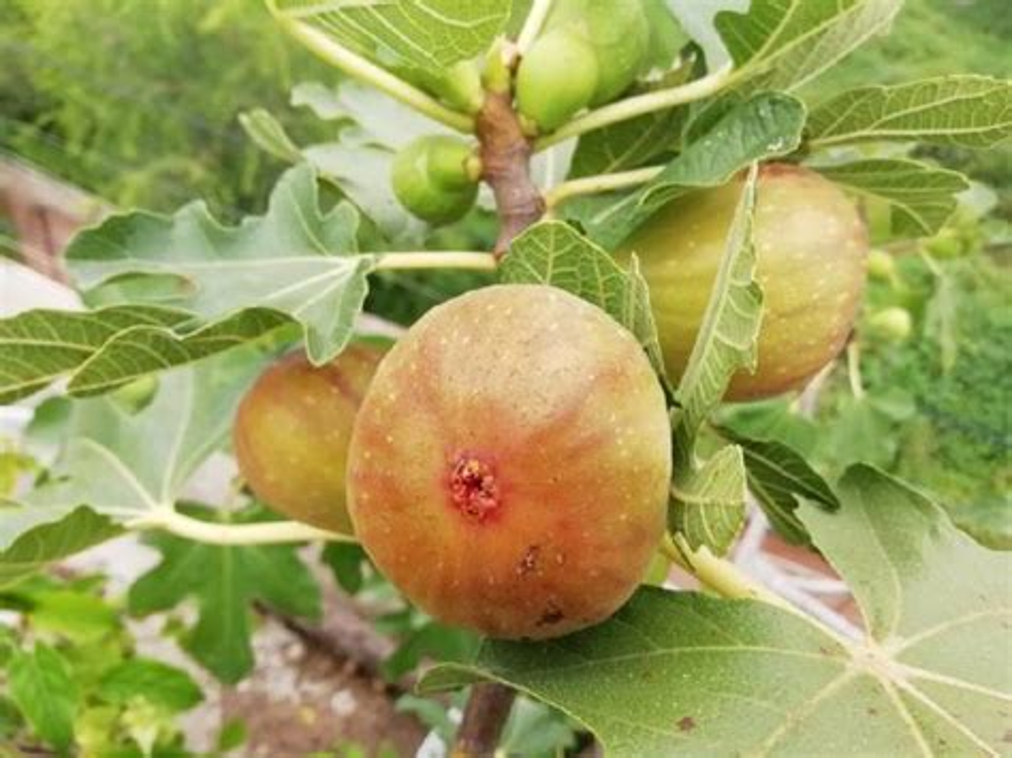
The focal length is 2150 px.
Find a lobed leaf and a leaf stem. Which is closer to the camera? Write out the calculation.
Lobed leaf: pixel (701, 165), depth ≈ 37.1 cm
Leaf stem: pixel (233, 530), depth ≈ 43.4 cm
Compare the depths: 37.1 < 43.4
Answer: lobed leaf
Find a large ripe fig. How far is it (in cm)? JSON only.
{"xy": [511, 464], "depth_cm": 31.9}
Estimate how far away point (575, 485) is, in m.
0.32
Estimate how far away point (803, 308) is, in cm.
37.8
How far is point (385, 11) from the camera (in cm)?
34.3
